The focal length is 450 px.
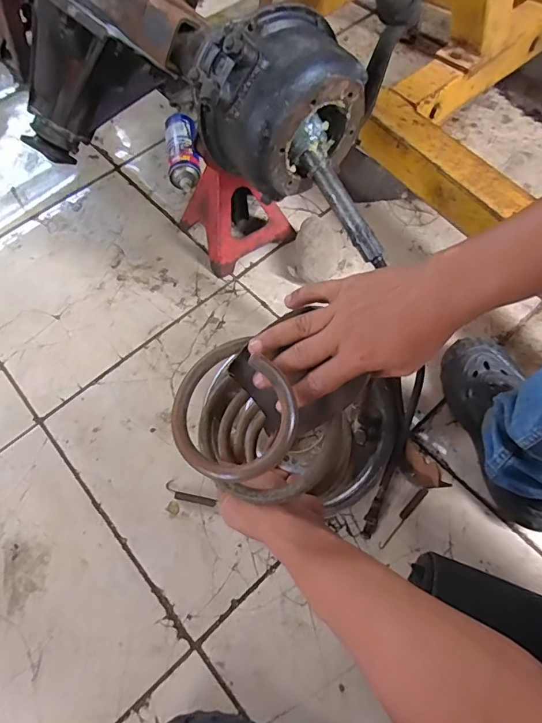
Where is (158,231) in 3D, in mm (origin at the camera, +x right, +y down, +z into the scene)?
(-220, -254, 881)

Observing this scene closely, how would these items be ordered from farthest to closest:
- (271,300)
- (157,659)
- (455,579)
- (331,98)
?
(271,300), (157,659), (331,98), (455,579)

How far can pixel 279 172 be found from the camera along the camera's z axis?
1.750ft

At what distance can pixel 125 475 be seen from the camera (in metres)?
0.669

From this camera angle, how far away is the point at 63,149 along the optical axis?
76.7 centimetres

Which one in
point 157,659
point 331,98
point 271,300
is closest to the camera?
point 331,98

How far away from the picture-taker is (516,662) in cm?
25.5

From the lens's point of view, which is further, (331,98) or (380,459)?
(380,459)

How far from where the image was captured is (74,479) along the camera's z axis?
0.670 m

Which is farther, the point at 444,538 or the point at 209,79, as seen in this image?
the point at 444,538

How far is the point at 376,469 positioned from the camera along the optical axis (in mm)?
602

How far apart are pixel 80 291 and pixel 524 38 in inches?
37.58

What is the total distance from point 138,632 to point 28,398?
39.2 centimetres

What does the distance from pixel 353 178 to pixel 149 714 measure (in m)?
0.971

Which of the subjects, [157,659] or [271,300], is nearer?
[157,659]

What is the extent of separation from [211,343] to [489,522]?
495 mm

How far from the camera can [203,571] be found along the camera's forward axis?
60.8 cm

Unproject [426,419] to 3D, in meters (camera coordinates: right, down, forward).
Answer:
(0.237, 0.088, 0.689)

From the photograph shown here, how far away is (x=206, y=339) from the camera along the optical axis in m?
0.770

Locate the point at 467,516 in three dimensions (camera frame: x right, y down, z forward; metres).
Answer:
(0.271, 0.213, 0.622)

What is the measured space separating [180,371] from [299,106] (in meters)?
0.430

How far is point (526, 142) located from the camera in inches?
37.33

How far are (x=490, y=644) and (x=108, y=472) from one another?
1.810 feet
